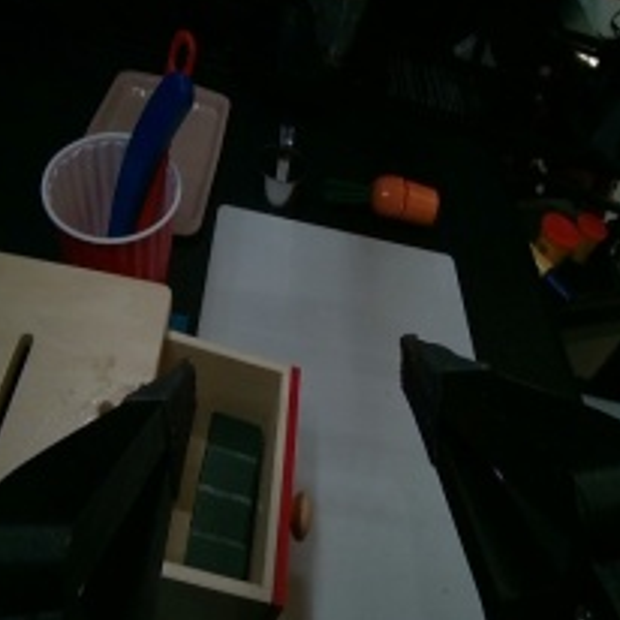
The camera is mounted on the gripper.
Estimate how far from the lens the point at [239, 314] is. [cm] Return JSON.

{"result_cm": 39.9}

How far back from the lens is the point at [278, 338] in cm? Return JSON.

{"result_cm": 39.6}

I want to know how far the point at [212, 416] is from the point at [239, 314]. [cm] Return JSON.

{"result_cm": 11.5}

Say which is nearer to the lens: the point at [236, 489] or the point at [446, 335]. Return JSON.

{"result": "point at [236, 489]"}

I want to know how far the point at [212, 416] is from the camera. [cm] Return JSON.

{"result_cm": 29.3}

In this picture, how far from the camera is the point at [82, 329] in cm? Return JSON.

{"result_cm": 24.2}

How far does the point at [362, 278] lie from the point of view of this shot in cm? Return JSON.

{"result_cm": 45.4}

Please give distance of the point at [236, 489] from the point at [278, 338]. [cm] Return JSON.

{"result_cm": 13.8}

